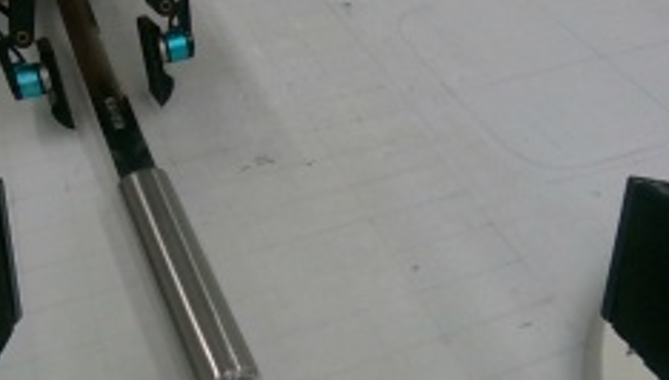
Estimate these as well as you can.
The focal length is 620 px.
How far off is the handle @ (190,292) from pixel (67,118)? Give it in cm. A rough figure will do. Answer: Just about 12 cm.
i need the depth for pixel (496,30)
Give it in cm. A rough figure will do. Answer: I'd estimate 38 cm.
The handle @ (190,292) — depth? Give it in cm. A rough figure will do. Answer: I'd say 22 cm.
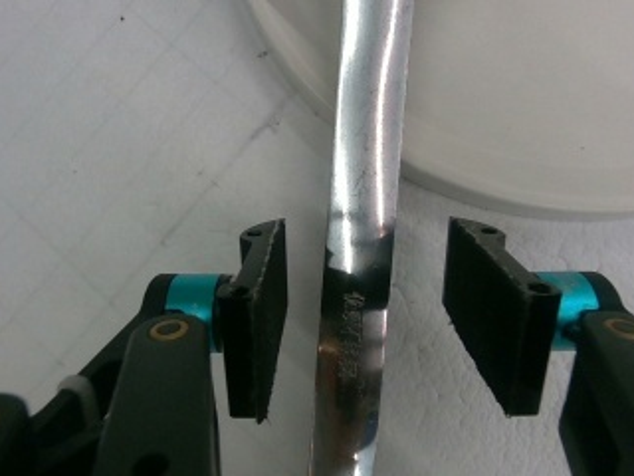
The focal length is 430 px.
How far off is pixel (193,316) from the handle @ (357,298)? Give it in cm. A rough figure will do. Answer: Just about 3 cm.
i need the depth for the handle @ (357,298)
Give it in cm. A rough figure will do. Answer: I'd estimate 9 cm.
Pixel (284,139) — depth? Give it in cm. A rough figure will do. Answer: I'd say 13 cm.
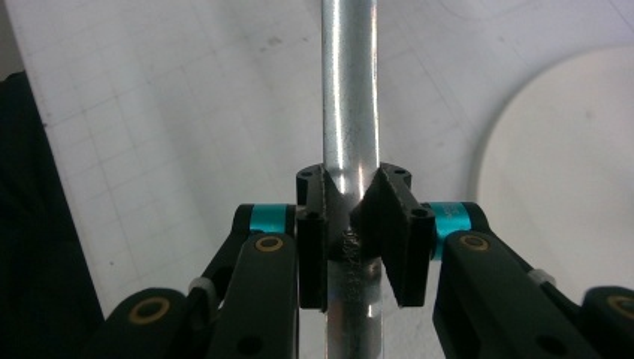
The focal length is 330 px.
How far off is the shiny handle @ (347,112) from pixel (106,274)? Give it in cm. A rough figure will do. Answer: Just about 18 cm.
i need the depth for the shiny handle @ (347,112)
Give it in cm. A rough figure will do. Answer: I'd estimate 10 cm.
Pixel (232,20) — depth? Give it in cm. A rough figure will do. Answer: I'd say 22 cm.
